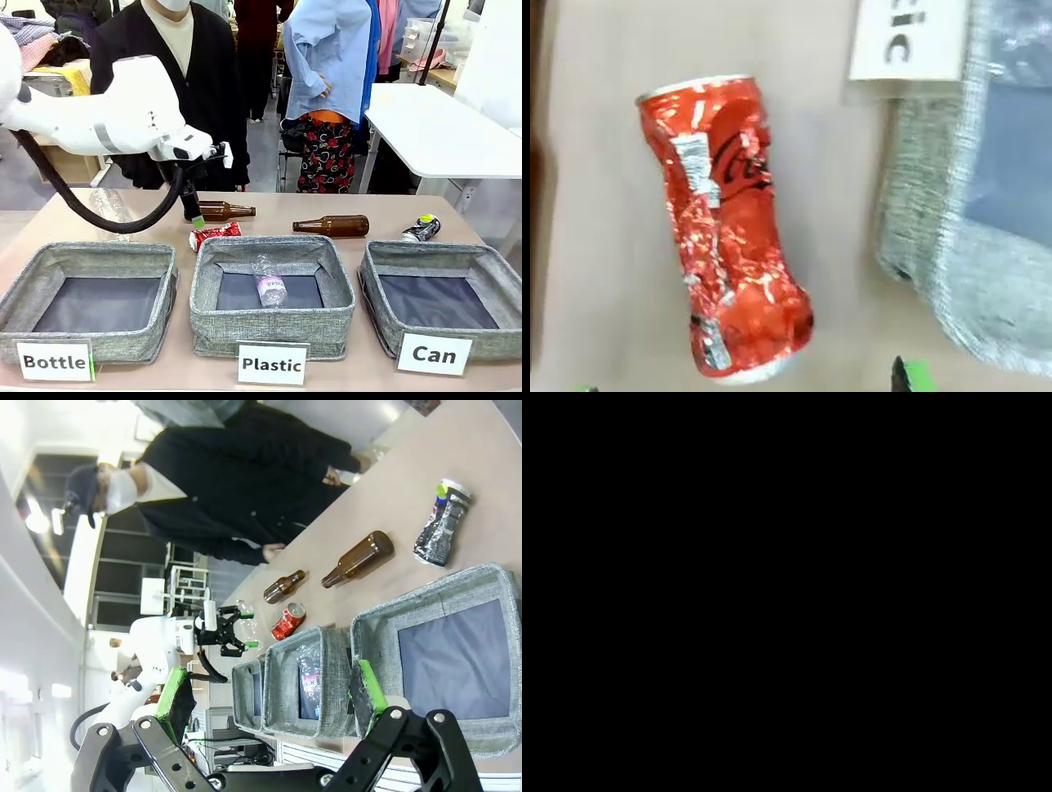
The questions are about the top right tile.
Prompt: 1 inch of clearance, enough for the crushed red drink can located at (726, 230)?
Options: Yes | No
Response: No

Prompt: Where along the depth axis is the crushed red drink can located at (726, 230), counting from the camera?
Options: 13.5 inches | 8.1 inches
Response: 8.1 inches

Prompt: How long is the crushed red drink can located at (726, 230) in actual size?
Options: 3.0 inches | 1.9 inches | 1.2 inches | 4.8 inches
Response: 4.8 inches

